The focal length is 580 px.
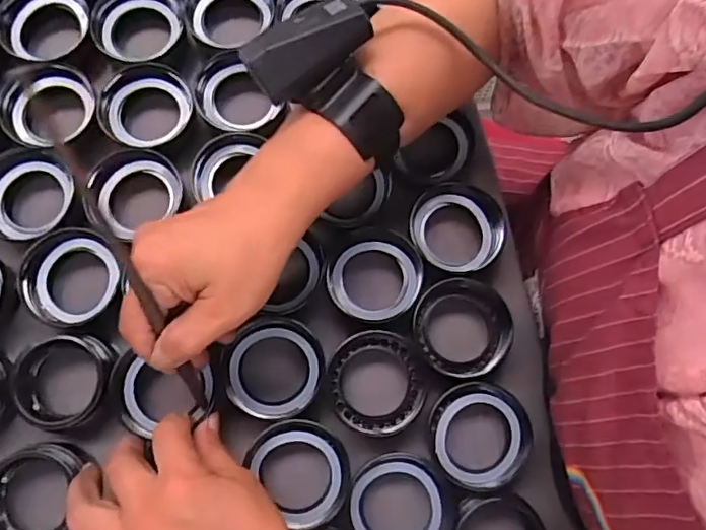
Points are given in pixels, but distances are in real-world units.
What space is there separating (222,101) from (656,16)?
0.31 metres

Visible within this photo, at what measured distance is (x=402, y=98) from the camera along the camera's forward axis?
1.115 feet

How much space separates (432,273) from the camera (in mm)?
400

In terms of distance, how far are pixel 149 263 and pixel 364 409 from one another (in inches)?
7.36

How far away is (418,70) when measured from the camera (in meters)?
0.34

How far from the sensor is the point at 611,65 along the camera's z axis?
0.30m

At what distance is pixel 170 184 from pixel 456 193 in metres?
0.21

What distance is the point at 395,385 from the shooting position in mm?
415

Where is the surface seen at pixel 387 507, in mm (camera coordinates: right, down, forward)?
(23, 162, 388)

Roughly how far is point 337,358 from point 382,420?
5.2 cm

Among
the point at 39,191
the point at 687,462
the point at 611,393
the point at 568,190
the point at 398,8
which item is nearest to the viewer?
the point at 687,462

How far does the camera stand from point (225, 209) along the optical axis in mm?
326

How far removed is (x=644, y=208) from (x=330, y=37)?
0.601 ft

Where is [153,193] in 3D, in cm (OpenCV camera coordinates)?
(-15.0, -5.4, 43.8)

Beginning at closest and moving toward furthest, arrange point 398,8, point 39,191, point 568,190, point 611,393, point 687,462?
point 687,462, point 611,393, point 398,8, point 568,190, point 39,191

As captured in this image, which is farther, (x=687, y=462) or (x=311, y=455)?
(x=311, y=455)

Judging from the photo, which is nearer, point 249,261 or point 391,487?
point 249,261

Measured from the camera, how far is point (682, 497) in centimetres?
26.0

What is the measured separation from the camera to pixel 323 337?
0.41 meters

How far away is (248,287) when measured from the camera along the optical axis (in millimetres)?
315

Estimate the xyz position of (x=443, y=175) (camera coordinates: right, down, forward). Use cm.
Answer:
(6.8, -6.7, 43.2)

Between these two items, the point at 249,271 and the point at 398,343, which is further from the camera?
the point at 398,343
